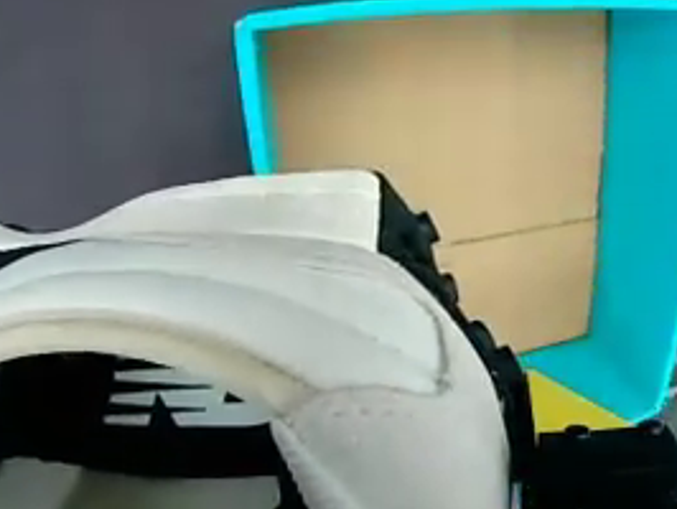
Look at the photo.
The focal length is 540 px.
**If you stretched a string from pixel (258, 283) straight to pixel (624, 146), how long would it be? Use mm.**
417 millimeters

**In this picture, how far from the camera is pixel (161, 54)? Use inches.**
14.5 inches

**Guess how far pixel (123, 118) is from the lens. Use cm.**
38.7 centimeters

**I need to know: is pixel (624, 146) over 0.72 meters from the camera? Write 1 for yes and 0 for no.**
0

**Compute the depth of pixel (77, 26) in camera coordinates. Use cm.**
35.0 centimeters

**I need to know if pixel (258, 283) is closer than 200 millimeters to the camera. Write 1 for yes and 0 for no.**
1

